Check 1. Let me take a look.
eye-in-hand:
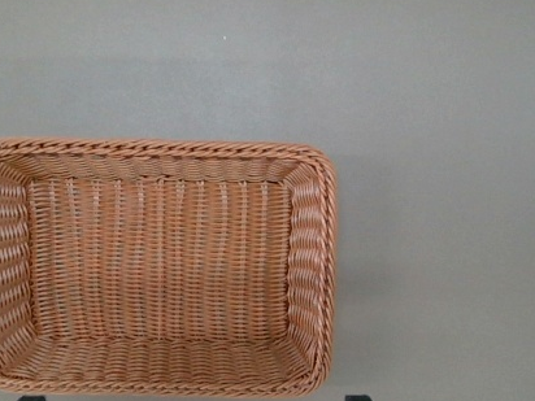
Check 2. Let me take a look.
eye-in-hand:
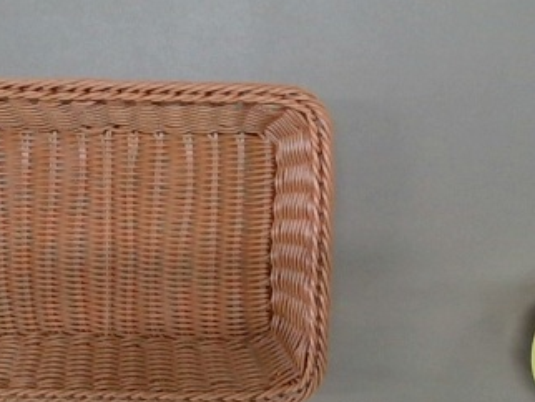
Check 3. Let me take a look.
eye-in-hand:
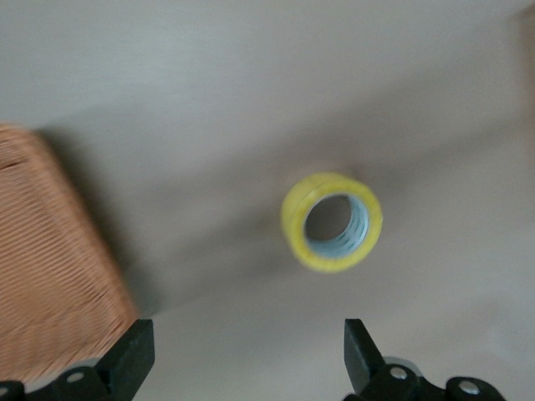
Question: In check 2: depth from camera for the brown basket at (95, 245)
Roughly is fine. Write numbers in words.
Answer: fifty-two centimetres

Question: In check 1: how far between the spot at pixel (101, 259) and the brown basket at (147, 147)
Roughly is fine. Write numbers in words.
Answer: fourteen centimetres

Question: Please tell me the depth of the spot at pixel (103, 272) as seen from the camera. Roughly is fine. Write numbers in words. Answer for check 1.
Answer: fifty-one centimetres

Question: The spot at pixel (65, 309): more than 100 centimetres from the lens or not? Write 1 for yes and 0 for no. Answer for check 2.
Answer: 0

